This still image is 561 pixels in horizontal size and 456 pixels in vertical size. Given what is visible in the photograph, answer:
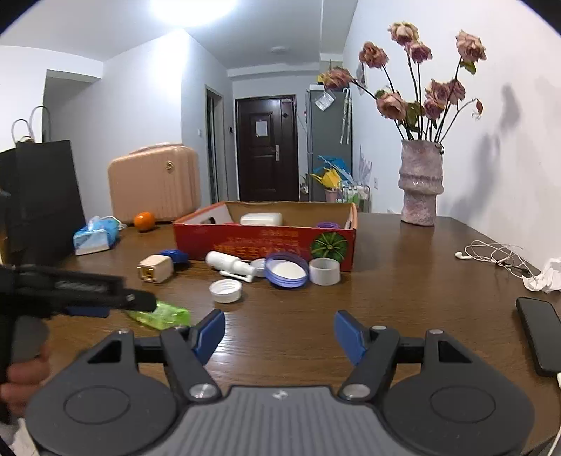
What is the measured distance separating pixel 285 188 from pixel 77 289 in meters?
4.944

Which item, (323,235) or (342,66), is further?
(342,66)

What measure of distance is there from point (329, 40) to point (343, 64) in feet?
1.478

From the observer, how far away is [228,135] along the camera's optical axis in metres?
4.307

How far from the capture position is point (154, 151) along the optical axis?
0.680 m

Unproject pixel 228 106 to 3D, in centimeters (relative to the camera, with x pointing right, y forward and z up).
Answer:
(-97.8, 418.7, 271.0)

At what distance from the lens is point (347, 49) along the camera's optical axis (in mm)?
2421

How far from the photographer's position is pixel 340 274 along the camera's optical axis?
0.398 m

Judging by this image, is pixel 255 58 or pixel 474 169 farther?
pixel 255 58

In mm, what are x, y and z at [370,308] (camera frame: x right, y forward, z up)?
(110, 306, -68)

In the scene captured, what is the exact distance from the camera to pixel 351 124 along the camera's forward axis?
2.828 metres

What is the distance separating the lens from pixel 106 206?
9.805 ft

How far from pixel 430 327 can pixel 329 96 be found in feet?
10.526

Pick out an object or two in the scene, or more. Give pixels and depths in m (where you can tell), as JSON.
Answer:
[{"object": "green bottle", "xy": [161, 316], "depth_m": 0.261}, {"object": "black phone", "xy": [540, 337]}]

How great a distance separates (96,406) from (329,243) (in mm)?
373

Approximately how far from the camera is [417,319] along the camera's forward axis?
274 mm

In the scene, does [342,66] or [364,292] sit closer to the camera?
[364,292]

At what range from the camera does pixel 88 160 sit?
9.091 ft
